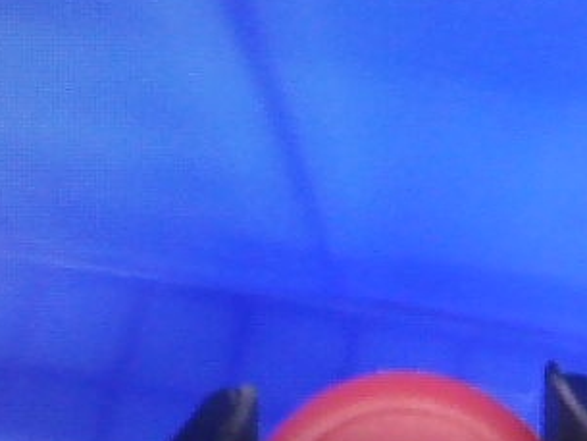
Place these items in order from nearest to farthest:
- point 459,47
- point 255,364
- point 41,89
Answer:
point 459,47 < point 41,89 < point 255,364

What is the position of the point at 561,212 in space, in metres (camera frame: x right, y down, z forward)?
(0.037, -0.001, 0.128)

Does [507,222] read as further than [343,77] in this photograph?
Yes

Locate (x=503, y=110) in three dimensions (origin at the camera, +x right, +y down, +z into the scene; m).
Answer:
(0.024, -0.013, 0.107)

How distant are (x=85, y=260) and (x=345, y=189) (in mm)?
81

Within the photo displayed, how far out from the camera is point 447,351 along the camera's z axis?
7.39 inches

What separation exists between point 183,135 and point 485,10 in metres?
0.054

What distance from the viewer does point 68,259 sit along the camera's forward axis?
7.88 inches

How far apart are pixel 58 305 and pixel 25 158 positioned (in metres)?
0.053

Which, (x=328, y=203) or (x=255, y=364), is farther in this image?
(x=255, y=364)

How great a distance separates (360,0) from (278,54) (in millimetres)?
16

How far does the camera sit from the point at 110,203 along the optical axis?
6.49 inches

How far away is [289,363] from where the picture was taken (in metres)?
0.191

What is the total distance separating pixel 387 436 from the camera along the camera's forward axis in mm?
101

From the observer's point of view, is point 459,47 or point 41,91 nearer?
point 459,47

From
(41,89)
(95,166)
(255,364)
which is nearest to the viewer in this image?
(41,89)

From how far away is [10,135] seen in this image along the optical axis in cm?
14.7

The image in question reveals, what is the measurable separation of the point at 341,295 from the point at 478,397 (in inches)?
3.28

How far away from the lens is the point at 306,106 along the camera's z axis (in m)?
0.116

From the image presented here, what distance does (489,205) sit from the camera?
0.131 m

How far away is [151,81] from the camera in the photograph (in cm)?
12.0

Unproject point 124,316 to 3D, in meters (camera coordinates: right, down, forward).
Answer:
(-0.034, 0.020, 0.198)

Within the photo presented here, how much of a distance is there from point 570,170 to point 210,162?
52mm
